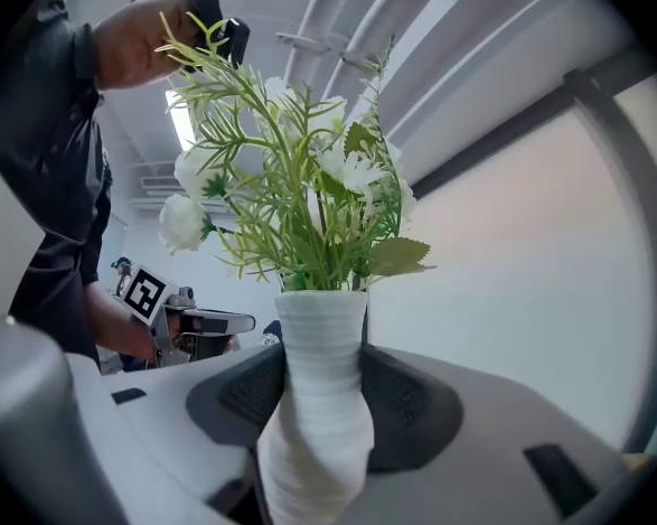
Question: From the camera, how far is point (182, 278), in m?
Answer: Close to 2.272 m.

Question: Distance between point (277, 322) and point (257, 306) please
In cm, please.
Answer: I'd say 60.2 cm.

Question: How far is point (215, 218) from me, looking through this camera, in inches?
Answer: Somewhere near 105.4 in.

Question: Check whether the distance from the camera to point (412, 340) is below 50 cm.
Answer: No.

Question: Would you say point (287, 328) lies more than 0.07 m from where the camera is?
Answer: Yes.

